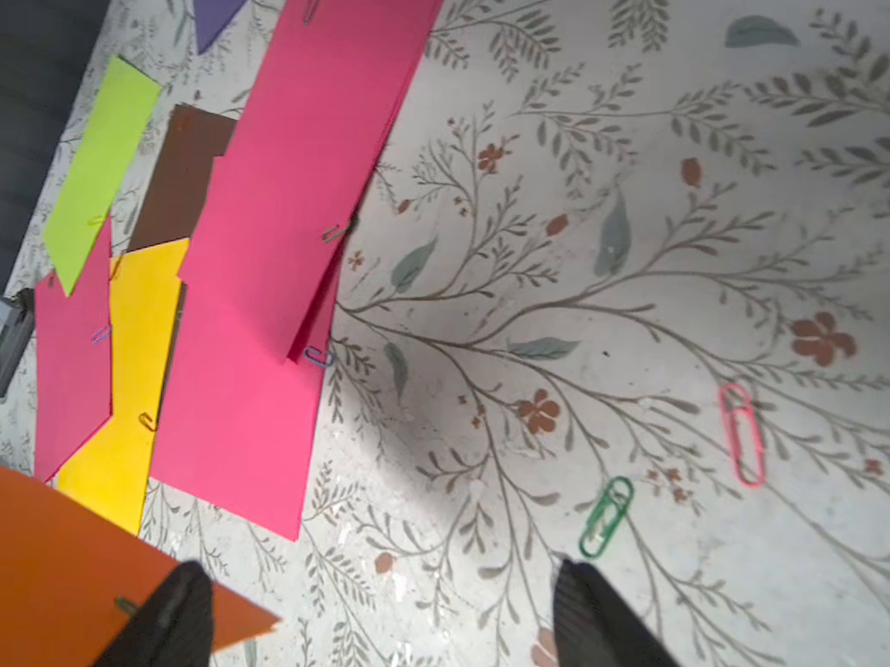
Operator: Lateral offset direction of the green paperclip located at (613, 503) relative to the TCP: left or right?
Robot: My answer: right.
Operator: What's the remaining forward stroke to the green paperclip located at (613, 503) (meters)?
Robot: Around 0.076 m forward.
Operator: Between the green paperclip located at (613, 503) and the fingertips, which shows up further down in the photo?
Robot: The fingertips are further down in the photo.
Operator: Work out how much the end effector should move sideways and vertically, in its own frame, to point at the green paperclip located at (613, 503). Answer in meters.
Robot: Shift 0.073 m right and 0.063 m down.
